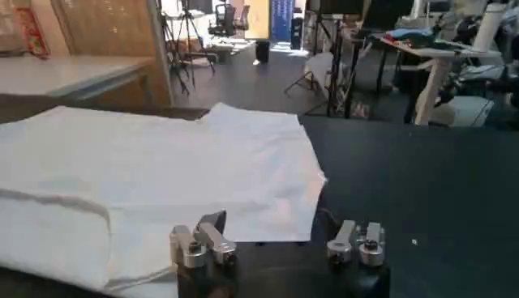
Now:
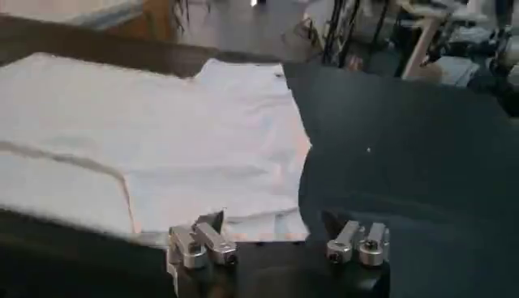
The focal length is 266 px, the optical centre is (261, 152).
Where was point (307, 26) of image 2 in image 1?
[309, 78]
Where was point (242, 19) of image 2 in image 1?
[245, 78]
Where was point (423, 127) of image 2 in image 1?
[484, 194]
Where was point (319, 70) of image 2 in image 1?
[325, 121]
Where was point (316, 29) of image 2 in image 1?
[318, 81]
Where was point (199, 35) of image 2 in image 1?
[205, 97]
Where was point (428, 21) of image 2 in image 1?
[435, 63]
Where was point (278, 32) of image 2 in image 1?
[281, 87]
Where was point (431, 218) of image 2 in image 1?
out of view
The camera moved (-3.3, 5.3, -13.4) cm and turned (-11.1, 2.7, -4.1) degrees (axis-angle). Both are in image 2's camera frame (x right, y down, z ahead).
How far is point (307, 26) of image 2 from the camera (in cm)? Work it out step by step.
In image 1: (309, 78)
Lens distortion: small
Corrected for the turn = (309, 78) rotated by (11.1, -2.7, 4.1) degrees = (307, 23)
Parallax in y = 23 - 26 = -3 px, too small to triangulate
Depth by eye ≈ 363.5 cm
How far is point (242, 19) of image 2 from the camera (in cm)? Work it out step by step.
In image 1: (245, 78)
Lens distortion: small
Corrected for the turn = (245, 78) rotated by (11.1, -2.7, 4.1) degrees = (238, 17)
Parallax in x = 238 - 242 = -4 px, too small to triangulate
Depth by eye ≈ 396.7 cm
